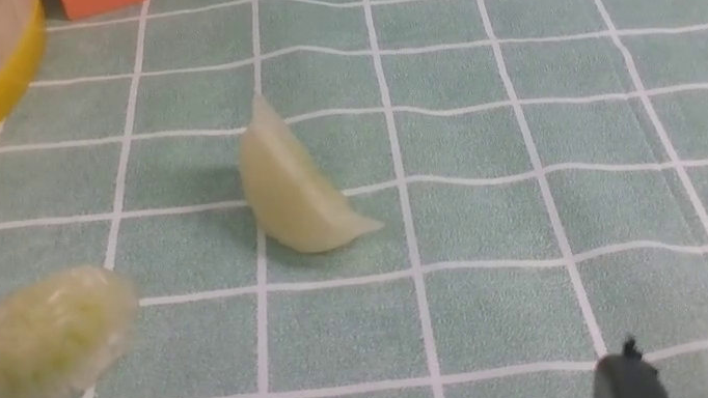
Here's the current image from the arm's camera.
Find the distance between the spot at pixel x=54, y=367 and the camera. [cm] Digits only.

25.8

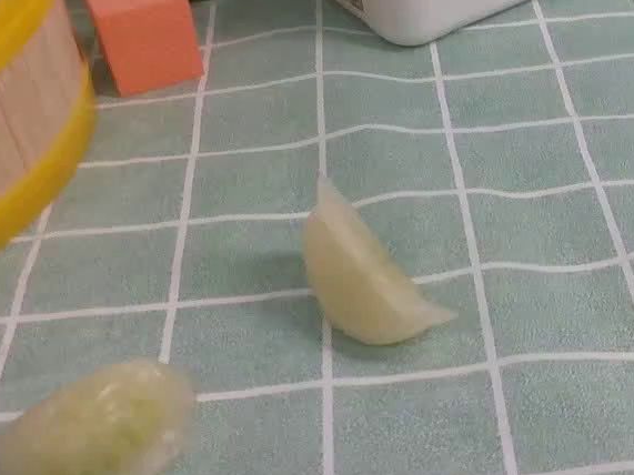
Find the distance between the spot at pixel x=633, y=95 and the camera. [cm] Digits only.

38.5

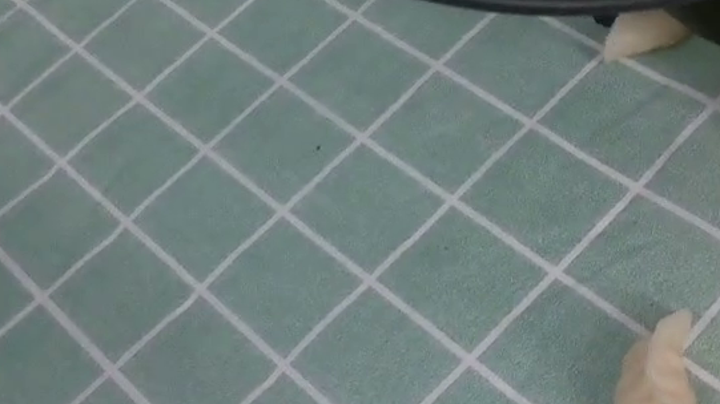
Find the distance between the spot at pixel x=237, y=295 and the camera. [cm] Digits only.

41.8

